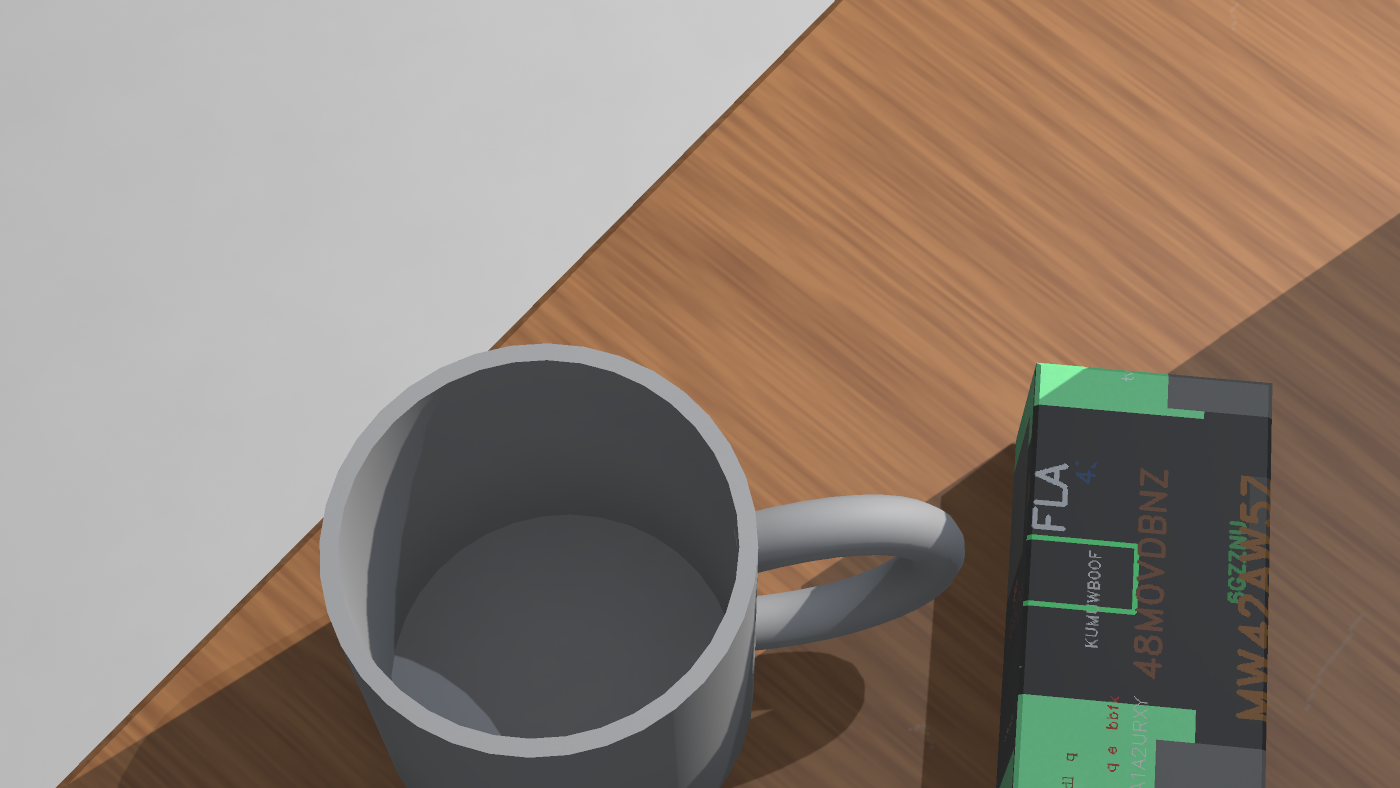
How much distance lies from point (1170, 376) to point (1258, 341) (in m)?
0.051

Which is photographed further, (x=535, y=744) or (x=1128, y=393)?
(x=1128, y=393)

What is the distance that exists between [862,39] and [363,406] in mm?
971

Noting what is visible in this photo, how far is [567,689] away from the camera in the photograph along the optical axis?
487 millimetres

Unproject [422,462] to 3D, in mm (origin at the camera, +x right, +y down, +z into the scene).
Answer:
(-47, 12, 451)

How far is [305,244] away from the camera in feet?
5.007

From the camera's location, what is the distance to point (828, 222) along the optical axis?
0.528 metres

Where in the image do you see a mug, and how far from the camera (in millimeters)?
(583,575), 495 millimeters

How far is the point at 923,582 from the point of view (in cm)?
45.6

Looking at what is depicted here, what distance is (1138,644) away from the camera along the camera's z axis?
0.454 metres

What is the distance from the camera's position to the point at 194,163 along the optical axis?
5.077ft

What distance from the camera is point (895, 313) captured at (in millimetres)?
520

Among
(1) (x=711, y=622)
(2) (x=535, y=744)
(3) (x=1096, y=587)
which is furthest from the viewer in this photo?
(1) (x=711, y=622)

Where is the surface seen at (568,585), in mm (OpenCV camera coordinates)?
(-25, 36, 494)

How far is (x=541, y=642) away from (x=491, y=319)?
1.024 meters

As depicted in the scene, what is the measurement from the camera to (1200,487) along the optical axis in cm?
46.5

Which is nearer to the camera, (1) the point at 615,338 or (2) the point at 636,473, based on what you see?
(2) the point at 636,473

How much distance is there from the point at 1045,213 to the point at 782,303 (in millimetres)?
56
